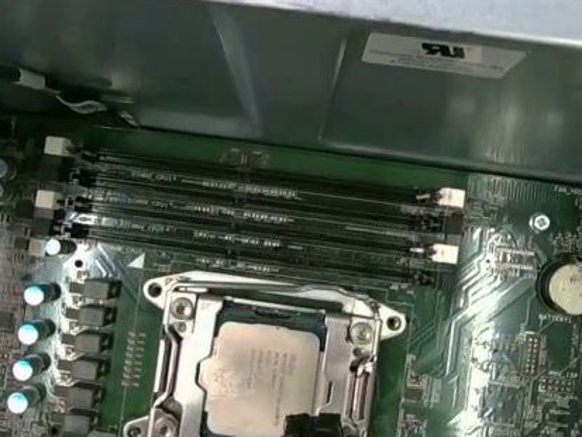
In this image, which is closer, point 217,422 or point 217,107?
point 217,107

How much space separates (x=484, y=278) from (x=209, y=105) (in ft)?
0.41

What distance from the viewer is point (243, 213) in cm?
22.1

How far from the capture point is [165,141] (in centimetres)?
22.4

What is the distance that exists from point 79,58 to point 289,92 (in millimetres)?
61

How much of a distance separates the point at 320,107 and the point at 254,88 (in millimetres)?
23

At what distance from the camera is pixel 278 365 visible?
211 millimetres

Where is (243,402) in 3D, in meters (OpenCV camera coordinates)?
(-0.018, 0.070, 0.211)

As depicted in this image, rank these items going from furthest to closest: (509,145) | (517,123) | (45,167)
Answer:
(45,167)
(509,145)
(517,123)

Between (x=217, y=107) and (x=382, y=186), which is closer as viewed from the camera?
(x=217, y=107)

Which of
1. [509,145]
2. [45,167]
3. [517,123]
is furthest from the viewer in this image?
[45,167]

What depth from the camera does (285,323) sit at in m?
0.22

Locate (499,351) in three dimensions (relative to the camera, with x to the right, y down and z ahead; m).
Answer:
(0.082, 0.052, 0.220)

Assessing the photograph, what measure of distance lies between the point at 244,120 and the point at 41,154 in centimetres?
9.1

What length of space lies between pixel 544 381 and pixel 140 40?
193mm

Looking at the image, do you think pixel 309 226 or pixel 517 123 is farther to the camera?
pixel 309 226

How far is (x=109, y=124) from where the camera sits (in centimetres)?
22.5

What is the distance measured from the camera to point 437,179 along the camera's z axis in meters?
0.22

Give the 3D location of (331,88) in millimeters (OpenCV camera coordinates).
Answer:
(11, -34, 145)

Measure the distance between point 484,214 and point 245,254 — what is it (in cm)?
9.6

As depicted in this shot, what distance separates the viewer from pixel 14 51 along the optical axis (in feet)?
0.51

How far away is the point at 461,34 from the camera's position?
0.07m

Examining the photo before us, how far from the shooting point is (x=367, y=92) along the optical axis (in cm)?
14.6
